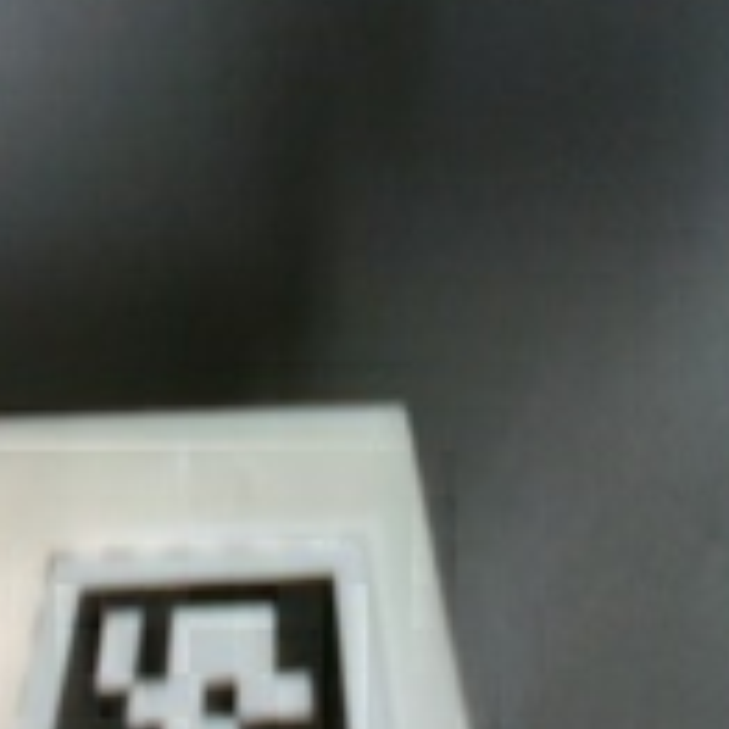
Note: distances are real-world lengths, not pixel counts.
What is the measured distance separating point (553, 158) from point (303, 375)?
0.115 feet

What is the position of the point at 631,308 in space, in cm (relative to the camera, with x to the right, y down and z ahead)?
(3.4, -0.4, 11.6)

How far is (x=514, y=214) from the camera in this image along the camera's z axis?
4.43 inches

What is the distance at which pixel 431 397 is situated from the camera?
0.384 feet

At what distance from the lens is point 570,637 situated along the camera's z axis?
12.6 cm

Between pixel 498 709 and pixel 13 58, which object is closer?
pixel 13 58

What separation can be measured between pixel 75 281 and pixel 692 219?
78 mm

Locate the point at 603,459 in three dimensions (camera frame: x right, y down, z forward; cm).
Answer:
(3.2, 0.7, 12.0)

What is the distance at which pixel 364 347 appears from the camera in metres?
0.12

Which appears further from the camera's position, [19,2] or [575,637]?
[575,637]

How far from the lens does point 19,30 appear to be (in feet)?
0.34

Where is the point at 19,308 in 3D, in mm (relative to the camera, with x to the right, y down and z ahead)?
(-45, -4, 112)

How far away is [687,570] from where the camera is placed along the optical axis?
0.12m

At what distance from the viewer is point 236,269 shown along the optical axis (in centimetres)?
11.2

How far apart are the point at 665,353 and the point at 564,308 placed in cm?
1.3

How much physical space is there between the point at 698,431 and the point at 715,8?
3.1 centimetres

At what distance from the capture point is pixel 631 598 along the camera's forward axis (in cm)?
12.5

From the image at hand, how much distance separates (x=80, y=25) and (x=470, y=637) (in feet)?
0.23

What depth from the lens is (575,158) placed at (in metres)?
0.11
